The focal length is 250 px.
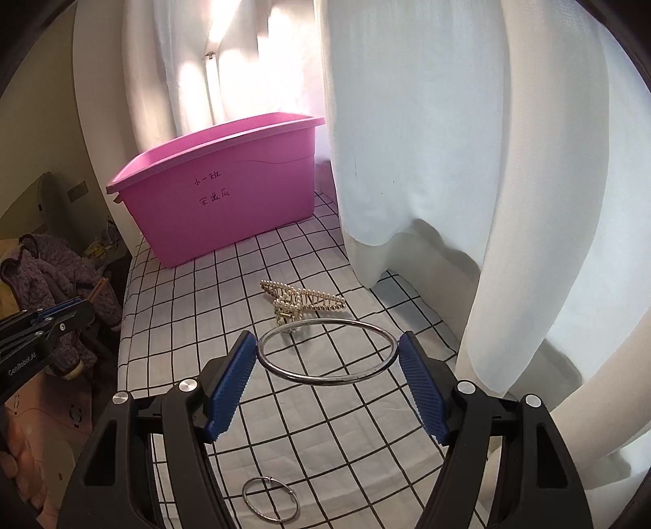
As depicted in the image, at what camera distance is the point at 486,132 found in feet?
0.523

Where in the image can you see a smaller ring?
(271,497)

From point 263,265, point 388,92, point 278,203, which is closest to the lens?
point 388,92

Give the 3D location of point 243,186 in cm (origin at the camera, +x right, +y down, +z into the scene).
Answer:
(-12.8, -14.0, 35.0)

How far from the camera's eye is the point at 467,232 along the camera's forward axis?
8.87 inches

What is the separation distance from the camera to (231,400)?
0.080m

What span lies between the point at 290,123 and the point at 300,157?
6.7 cm

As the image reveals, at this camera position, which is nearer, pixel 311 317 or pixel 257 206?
pixel 311 317

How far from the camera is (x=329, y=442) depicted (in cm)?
19.4

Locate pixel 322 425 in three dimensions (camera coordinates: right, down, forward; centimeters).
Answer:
(-0.5, 14.0, 20.7)

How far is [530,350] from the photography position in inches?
4.54

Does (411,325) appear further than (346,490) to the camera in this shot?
Yes

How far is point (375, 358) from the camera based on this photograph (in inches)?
10.07

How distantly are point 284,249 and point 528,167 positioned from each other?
35.4cm

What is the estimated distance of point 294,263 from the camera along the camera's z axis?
1.221ft

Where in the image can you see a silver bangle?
(327, 352)

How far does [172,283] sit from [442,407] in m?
0.415

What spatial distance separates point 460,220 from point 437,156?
7.3cm

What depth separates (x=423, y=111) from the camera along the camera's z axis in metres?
0.204
